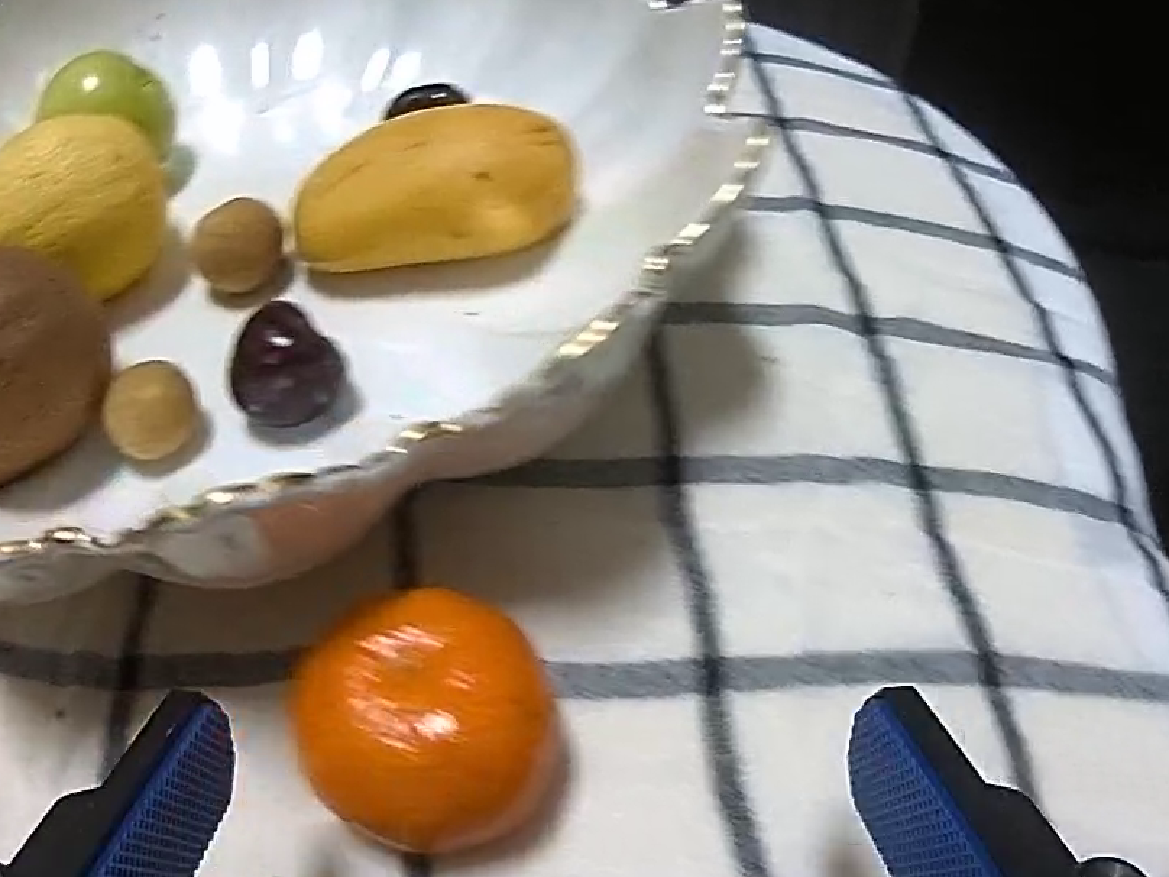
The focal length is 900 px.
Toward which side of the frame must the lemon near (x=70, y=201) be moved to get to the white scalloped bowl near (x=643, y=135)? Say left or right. Right.
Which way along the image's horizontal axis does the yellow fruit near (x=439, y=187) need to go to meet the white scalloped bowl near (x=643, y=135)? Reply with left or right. Right.
